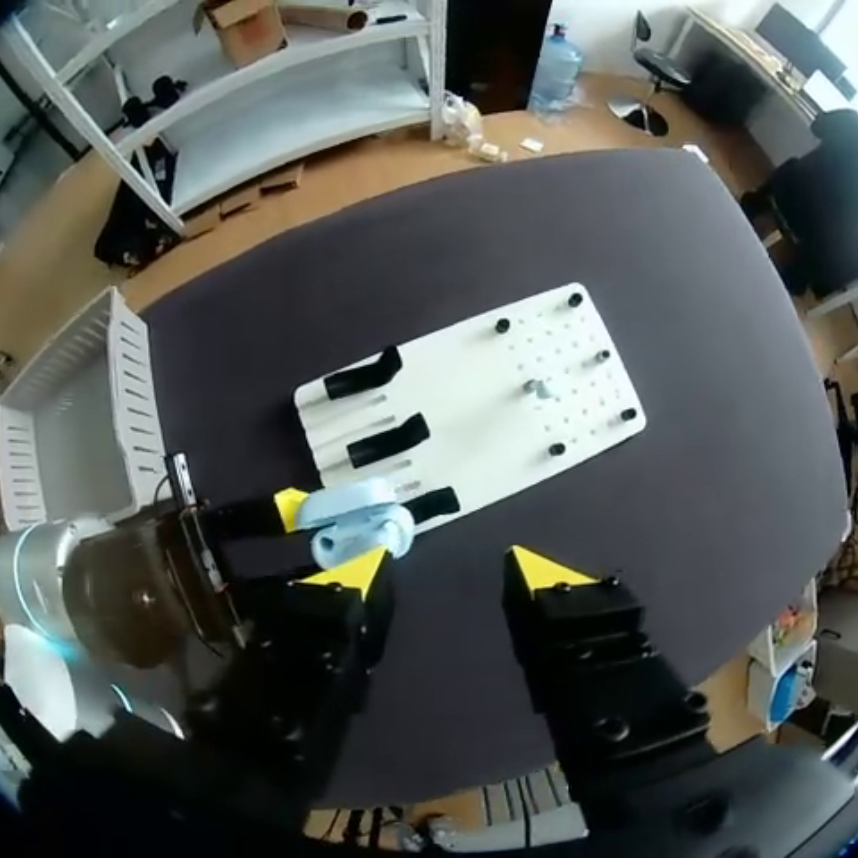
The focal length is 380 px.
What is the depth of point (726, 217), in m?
0.397
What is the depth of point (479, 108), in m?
1.227
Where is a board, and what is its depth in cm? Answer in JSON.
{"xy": [501, 422], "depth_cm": 32.8}
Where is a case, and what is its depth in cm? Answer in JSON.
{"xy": [358, 524], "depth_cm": 16.7}
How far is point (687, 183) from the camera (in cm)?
39.9
